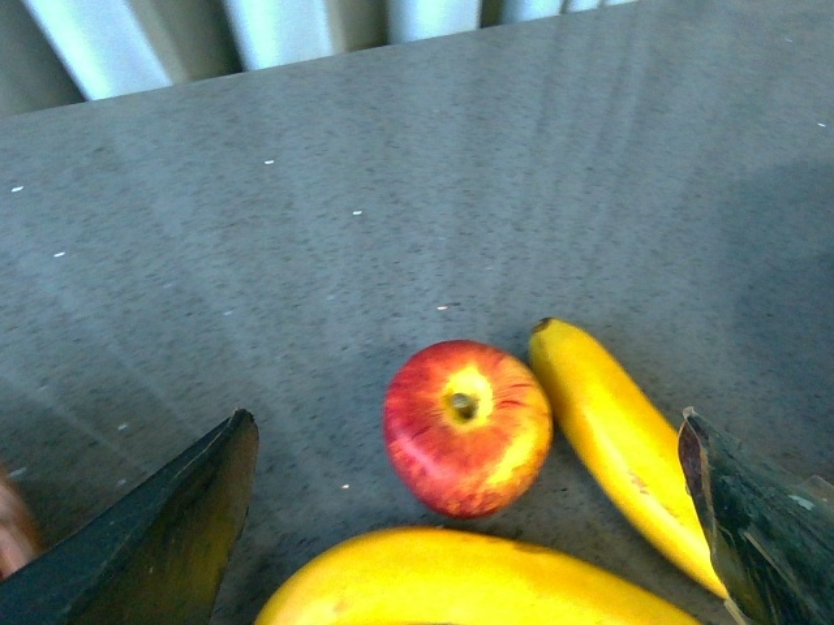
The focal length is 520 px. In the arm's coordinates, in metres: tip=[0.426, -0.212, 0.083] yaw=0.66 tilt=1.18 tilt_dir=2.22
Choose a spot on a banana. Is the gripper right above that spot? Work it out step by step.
Banana: at (618, 432)
Where the gripper would land: (423, 563)
Error right in the picture ≈ 0.082 m
Error up in the picture ≈ 0.052 m
Picture right, in the arm's axes = (cos(yaw), sin(yaw)) = (cos(0.66), sin(0.66)) = (0.790, 0.613)
Picture up, in the arm's axes = (-sin(yaw), cos(yaw)) = (-0.613, 0.790)
Move = error right · picture right + error up · picture up = 0.082 · (0.790, 0.613) + 0.052 · (-0.613, 0.790) = (0.033, 0.091) m
Target = tip + move = (0.426, -0.212) + (0.033, 0.091) = (0.459, -0.121) m
Distance to move = √(0.033² + 0.091²) = 0.097 m
Lined up (within 0.02 m)? 0.097 ≥ 0.02, so no
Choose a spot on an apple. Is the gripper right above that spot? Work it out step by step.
Apple: at (467, 422)
Where the gripper would land: (423, 563)
Error right in the picture ≈ 0.016 m
Error up in the picture ≈ 0.046 m
Picture right, in the arm's axes = (cos(yaw), sin(yaw)) = (cos(0.66), sin(0.66)) = (0.790, 0.613)
Picture up, in the arm's axes = (-sin(yaw), cos(yaw)) = (-0.613, 0.790)
Move = error right · picture right + error up · picture up = 0.016 · (0.790, 0.613) + 0.046 · (-0.613, 0.790) = (-0.016, 0.046) m
Target = tip + move = (0.426, -0.212) + (-0.016, 0.046) = (0.410, -0.166) m
Distance to move = √((-0.016)² + 0.046²) = 0.049 m
Lined up (within 0.02 m)? 0.049 ≥ 0.02, so no
